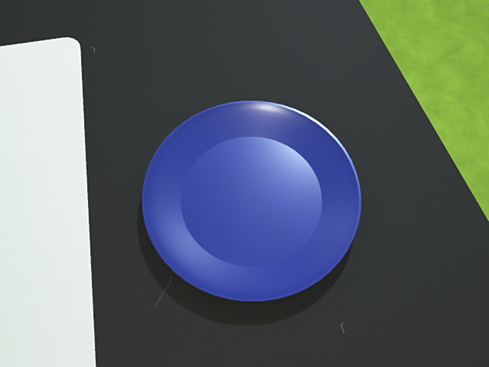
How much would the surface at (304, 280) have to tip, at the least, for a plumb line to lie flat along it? approx. 61 degrees
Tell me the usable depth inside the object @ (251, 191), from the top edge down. approx. 0.4 inches
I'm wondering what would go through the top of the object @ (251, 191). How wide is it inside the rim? approx. 5.1 inches
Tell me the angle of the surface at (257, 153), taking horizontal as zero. approx. 0 degrees
